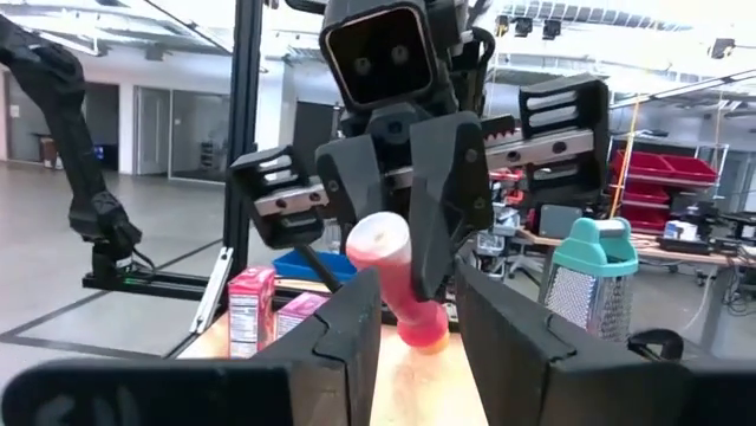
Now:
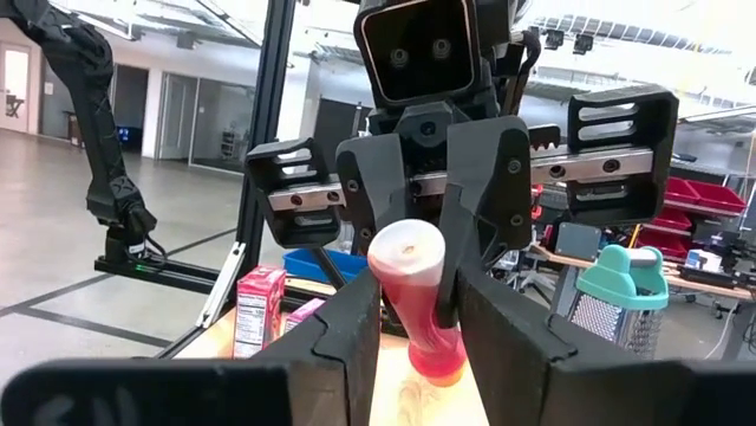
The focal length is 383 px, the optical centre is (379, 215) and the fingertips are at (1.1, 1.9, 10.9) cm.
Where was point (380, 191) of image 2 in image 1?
[358, 188]
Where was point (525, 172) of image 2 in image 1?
[481, 160]
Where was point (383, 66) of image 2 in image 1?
[349, 75]
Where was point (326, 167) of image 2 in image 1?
[306, 171]
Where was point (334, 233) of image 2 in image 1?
[319, 231]
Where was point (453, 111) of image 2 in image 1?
[416, 110]
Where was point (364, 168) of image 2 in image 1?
[342, 168]
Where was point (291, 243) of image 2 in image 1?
[278, 244]
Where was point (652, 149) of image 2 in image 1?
[592, 130]
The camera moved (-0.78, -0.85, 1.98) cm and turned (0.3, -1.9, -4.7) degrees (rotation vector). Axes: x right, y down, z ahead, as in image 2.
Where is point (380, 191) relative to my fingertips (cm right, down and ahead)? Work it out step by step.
In image 1: (358, 188)
Lens distortion: small
Corrected for the turn = (358, 188) rotated by (-0.3, 1.9, 4.7) degrees = (373, 189)
Disparity in x = 373 − 380 = -7 px, too small to triangulate
Depth ≈ 15.1 cm
Right of the camera = (x − centre x) × depth ÷ focal length = (380 − 379) × 15.1 ÷ 383 = 0.0 cm
Down from the camera = (y − centre y) × depth ÷ focal length = (191 − 215) × 15.1 ÷ 383 = -0.9 cm
From the fingertips = (right, down, depth) − fingertips = (0.0, -0.9, 15.1) − (1.1, 1.9, 10.9) = (-1.1, -2.8, 4.2) cm
Between the fingers? no
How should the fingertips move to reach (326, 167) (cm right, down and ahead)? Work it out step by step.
In image 1: (306, 171)
Lens distortion: small, but there's too little parallax to triangulate reliably
Depth ≈ 19.5 cm
Right of the camera = (x − centre x) × depth ÷ focal length = (326 − 379) × 19.5 ÷ 383 = -2.7 cm
Down from the camera = (y − centre y) × depth ÷ focal length = (167 − 215) × 19.5 ÷ 383 = -2.4 cm
From the fingertips = (right, down, depth) − fingertips = (-2.7, -2.4, 19.5) − (1.1, 1.9, 10.9) = (-3.8, -4.3, 8.6) cm
Between the fingers? no
